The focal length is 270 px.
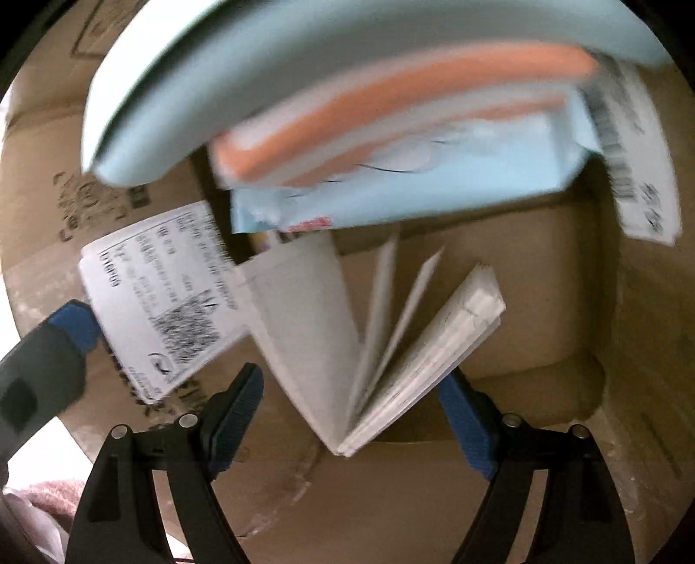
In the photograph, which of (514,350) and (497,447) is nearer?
(497,447)

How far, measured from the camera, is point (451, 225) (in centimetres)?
14.4

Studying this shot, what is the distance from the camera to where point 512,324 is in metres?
0.151

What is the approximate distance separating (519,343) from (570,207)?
0.316 ft

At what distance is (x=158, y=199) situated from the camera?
13.4 cm

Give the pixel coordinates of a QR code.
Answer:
(186, 330)

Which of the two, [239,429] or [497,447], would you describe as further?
[239,429]

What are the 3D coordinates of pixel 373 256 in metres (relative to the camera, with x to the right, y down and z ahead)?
(0.016, -0.022, 0.163)

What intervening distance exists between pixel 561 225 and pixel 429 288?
97 mm

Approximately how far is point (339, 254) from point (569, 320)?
0.165m

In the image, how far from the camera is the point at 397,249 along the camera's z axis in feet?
0.516

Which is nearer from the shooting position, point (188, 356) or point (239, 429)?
point (239, 429)

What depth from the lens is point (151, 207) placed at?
13.0 centimetres

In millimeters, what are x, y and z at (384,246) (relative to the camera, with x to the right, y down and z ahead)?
(22, -28, 159)

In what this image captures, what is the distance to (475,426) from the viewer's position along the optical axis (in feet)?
0.235

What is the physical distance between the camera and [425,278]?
157mm

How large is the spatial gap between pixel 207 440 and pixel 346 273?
12.8 centimetres

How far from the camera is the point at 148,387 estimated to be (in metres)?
0.116
